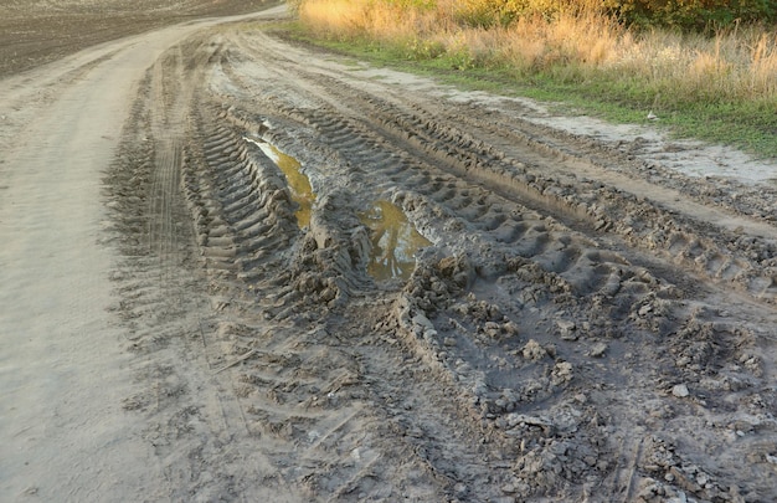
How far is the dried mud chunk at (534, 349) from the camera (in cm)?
399.6
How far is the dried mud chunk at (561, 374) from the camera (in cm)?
381.1
